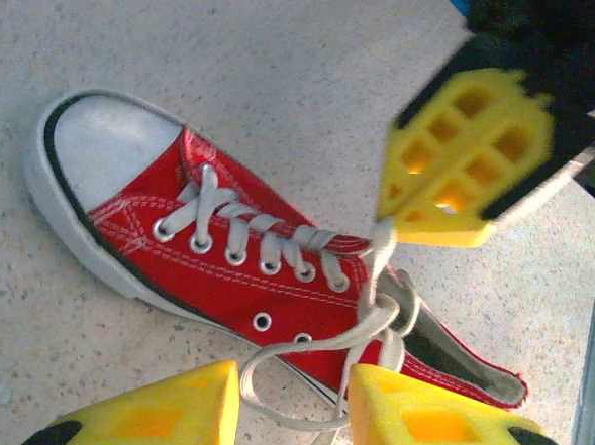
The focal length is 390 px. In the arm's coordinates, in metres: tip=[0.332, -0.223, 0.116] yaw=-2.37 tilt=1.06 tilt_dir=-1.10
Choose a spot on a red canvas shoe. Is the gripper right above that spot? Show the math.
Red canvas shoe: at (154, 209)
Where the gripper would land: (183, 419)
Offset right in the image ≈ -0.035 m
Offset up in the image ≈ 0.076 m
Image right, in the arm's axes = (cos(yaw), sin(yaw)) = (cos(-2.37), sin(-2.37)) = (-0.717, -0.697)
Image up, in the arm's axes = (-sin(yaw), cos(yaw)) = (0.697, -0.717)
Move = offset right * image right + offset up * image up = -0.035 * (-0.717, -0.697) + 0.076 * (0.697, -0.717) = (0.078, -0.030) m
New position = tip + move = (0.332, -0.223) + (0.078, -0.030) = (0.410, -0.253) m
Distance to move = sqrt(0.078^2 + (-0.030)^2) = 0.084 m
Lined up (within 0.02 m)? 0.084 >= 0.02, so no
